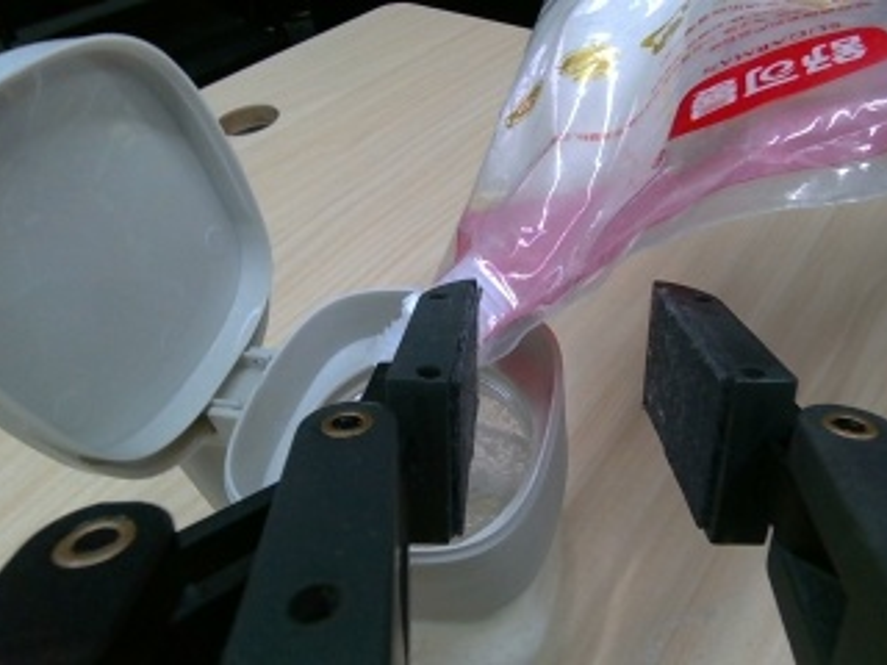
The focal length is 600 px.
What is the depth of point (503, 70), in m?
0.494
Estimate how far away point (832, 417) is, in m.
0.076
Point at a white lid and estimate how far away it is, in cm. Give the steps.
Location: (106, 253)
Edge pixels: (103, 37), (103, 464)
Apparent size = 464 − 37 = 427 px
Real size ≈ 8.2 cm
Distance from the camera = focal length × real size ÷ apparent size = 600 × 8.2 ÷ 427 = 11.5 cm
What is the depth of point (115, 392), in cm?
12.6
